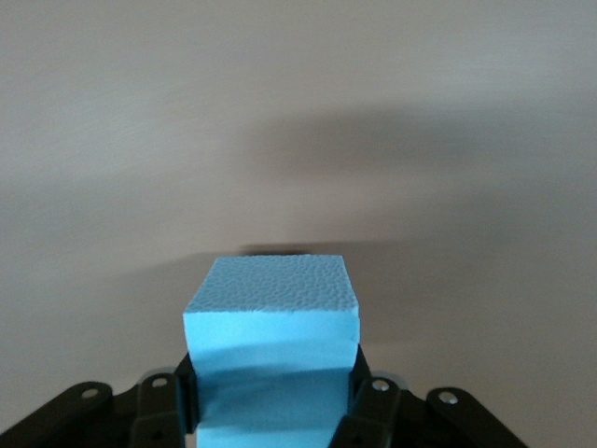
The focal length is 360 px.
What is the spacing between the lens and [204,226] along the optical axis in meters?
0.18

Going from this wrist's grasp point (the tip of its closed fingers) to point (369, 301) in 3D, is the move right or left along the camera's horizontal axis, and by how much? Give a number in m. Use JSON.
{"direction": "right", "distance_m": 0.047}

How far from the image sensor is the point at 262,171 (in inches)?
6.91

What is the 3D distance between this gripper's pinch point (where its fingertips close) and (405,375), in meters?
0.08

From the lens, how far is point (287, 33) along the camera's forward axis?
0.532 feet

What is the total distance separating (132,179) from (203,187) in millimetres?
34

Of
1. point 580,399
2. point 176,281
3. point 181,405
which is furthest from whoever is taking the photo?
point 580,399

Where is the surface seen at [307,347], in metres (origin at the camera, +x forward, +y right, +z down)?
(0.117, 0.002, 0.039)

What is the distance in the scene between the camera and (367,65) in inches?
6.57

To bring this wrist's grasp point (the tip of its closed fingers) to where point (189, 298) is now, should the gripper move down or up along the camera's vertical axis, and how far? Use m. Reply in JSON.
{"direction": "up", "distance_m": 0.026}

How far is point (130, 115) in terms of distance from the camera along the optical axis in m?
0.17

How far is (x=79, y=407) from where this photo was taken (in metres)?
0.10

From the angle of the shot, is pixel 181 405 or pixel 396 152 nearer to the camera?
pixel 181 405

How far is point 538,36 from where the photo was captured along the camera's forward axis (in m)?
0.17

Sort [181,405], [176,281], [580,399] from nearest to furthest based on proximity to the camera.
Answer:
[181,405], [176,281], [580,399]

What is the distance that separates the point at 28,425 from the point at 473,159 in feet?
0.65

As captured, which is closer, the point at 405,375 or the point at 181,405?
the point at 181,405

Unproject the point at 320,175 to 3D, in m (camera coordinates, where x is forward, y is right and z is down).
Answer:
(0.177, 0.009, -0.025)

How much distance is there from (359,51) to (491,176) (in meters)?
0.09

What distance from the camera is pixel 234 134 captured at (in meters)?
0.17

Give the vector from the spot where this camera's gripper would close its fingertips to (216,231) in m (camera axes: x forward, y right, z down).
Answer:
(0.017, -0.032, -0.061)

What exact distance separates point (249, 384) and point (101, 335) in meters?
0.11

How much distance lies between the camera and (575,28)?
6.58 inches

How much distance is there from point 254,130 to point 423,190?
88mm

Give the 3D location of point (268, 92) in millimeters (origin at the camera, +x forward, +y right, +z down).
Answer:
(168, -15, -63)
